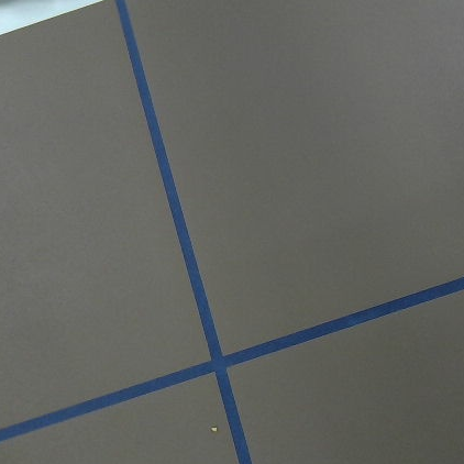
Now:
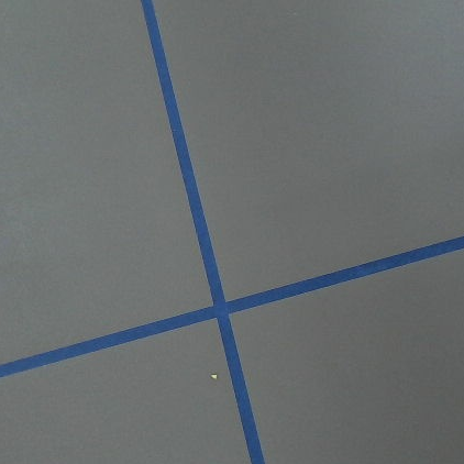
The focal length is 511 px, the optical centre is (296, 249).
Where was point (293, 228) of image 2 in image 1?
[284, 281]
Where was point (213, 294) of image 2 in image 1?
[211, 349]
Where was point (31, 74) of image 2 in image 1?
[35, 146]
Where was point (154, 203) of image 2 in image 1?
[152, 264]
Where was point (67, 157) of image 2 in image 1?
[70, 224]
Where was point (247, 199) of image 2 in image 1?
[240, 255]
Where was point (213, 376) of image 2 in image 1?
[213, 429]
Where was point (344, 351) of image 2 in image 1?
[339, 400]
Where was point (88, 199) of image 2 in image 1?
[90, 262]
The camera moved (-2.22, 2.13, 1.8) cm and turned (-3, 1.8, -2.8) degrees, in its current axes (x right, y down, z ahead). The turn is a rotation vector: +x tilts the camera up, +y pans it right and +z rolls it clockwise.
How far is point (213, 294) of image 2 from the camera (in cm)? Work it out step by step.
Same point in image 1: (211, 349)
Lens distortion: small
Corrected for the turn = (211, 349) rotated by (3, -1.8, 2.8) degrees = (191, 317)
Disparity in y = 317 − 294 = 23 px
Pixels from centre = 317 − 249 = 68 px
Depth = (focal length × move down − pixels from centre × move ahead) / disparity = (511 × 2.13 − 68 × 1.8) / 23 = (1088.43 − 122.4) / 23 = 966.03 / 23 = 42.0 cm
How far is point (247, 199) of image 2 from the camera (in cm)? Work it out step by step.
Same point in image 1: (240, 255)
Lens distortion: small
Corrected for the turn = (240, 255) rotated by (3, -1.8, 2.8) degrees = (224, 225)
Disparity in y = 225 − 199 = 26 px
Pixels from centre = 225 − 249 = -24 px
Depth = (focal length × move down − pixels from centre × move ahead) / disparity = (511 × 2.13 − (-24) × 1.8) / 26 = (1088.43 − (-43.2)) / 26 = 1131.63 / 26 = 43.5 cm
